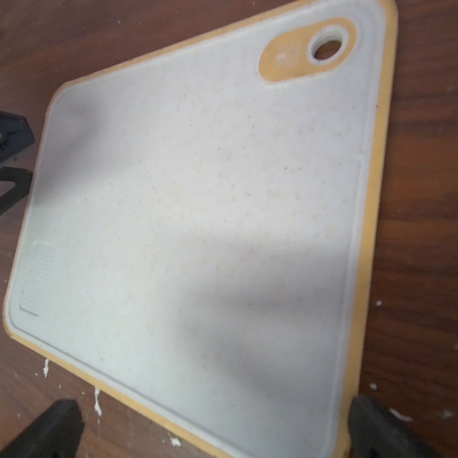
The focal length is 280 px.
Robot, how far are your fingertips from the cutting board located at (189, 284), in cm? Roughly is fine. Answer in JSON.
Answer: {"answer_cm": 6}
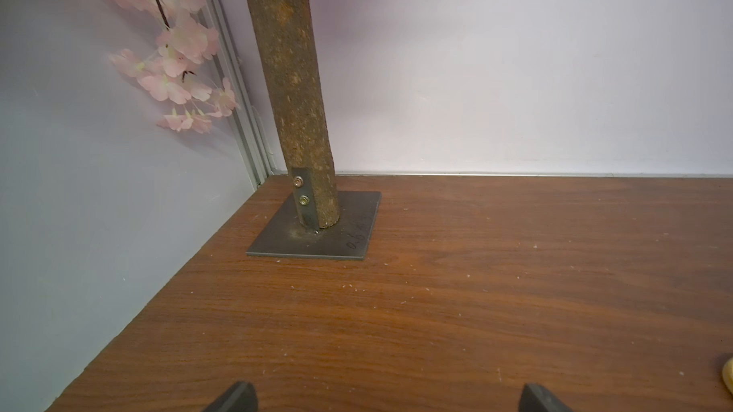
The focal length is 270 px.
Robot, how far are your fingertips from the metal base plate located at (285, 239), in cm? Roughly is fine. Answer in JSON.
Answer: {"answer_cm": 27}
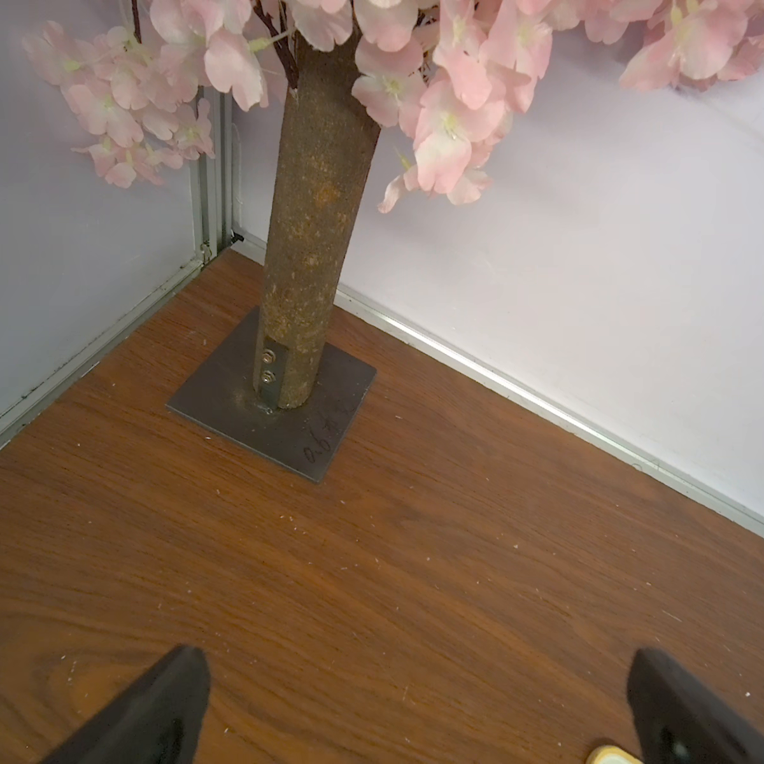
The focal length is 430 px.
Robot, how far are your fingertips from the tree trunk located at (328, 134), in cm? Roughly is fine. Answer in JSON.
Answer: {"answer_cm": 22}
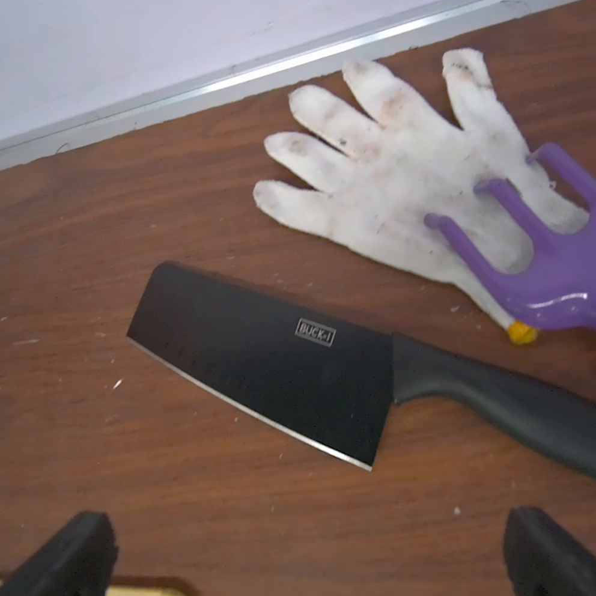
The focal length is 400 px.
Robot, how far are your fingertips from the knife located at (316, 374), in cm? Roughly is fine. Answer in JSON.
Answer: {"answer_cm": 14}
